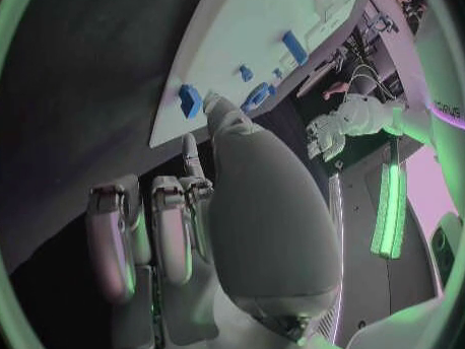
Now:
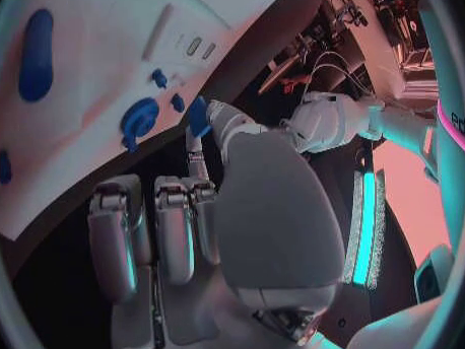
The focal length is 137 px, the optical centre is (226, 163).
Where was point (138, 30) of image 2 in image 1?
[286, 50]
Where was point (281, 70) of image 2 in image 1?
[318, 76]
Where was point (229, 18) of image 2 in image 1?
[310, 48]
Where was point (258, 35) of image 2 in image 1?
[315, 53]
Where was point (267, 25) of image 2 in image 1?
[321, 47]
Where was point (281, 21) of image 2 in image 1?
[329, 43]
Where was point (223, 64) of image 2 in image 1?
[294, 70]
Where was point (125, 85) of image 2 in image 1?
[267, 72]
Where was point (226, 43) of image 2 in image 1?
hidden
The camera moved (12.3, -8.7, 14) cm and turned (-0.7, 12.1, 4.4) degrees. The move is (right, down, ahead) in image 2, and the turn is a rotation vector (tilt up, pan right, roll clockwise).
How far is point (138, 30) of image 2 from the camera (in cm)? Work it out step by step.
Match in image 1: (286, 50)
Lens distortion: too large to triangulate
Estimated depth ≈ 7.7 cm
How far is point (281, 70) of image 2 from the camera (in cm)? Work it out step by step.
Match in image 1: (318, 76)
Lens distortion: too large to triangulate
Estimated depth ≈ 133.6 cm
